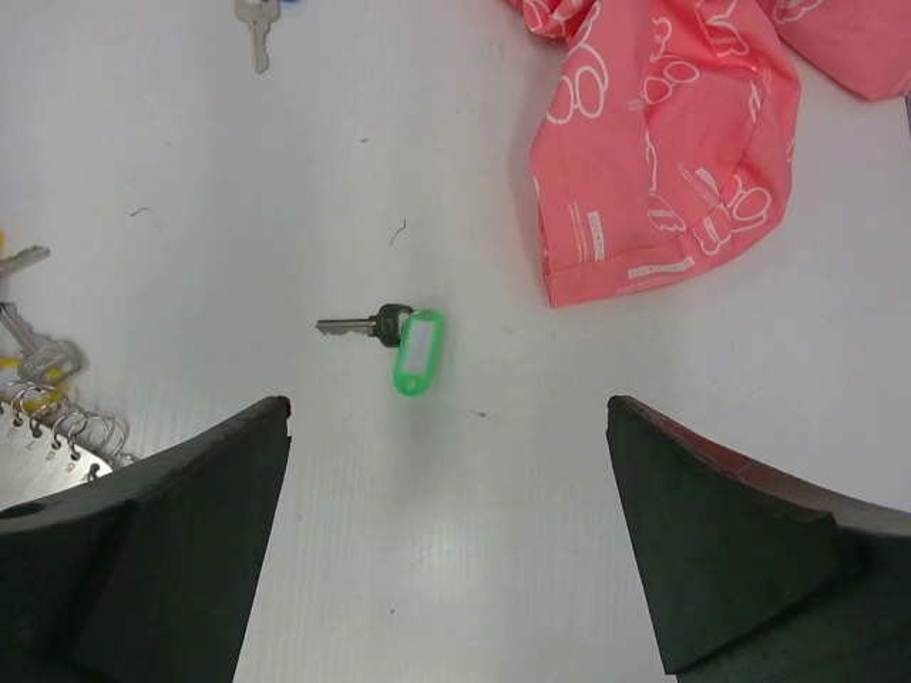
How far is it from the fingertips to the stamped key at (385,326)? Report lengths in m. 0.16 meters
